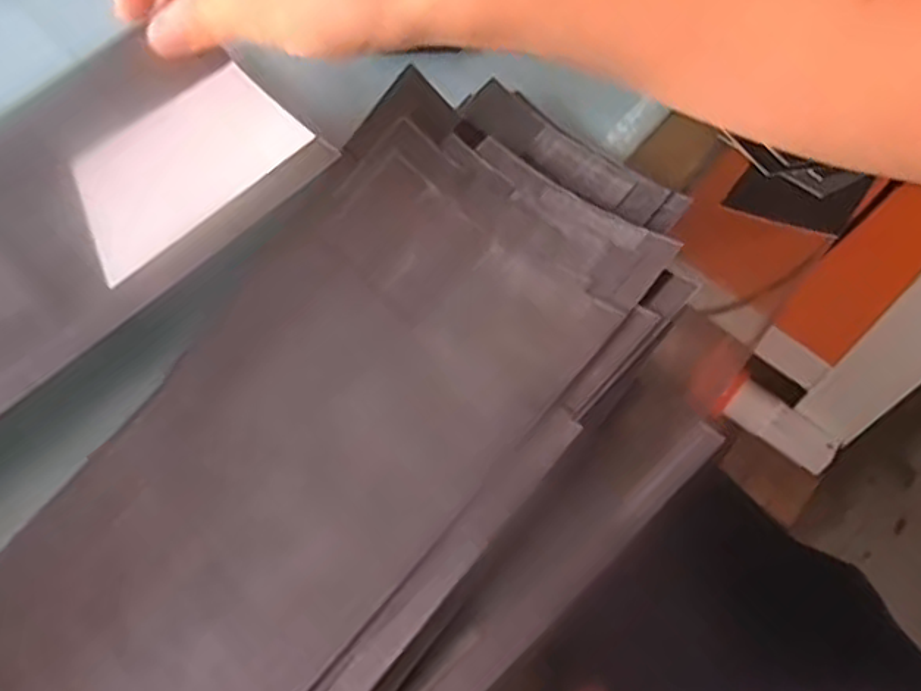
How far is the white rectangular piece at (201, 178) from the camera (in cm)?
33.1
